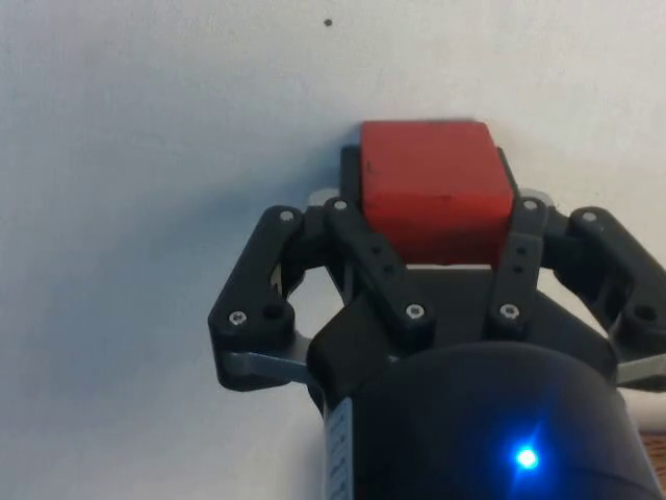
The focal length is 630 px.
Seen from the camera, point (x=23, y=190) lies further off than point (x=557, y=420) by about 14.2 centimetres.
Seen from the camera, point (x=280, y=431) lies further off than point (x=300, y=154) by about 11.5 centimetres.
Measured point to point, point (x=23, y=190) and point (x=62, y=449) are 17.2 centimetres apart.
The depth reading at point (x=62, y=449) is 35.5 centimetres.
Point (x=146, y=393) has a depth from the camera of 33.1 centimetres.
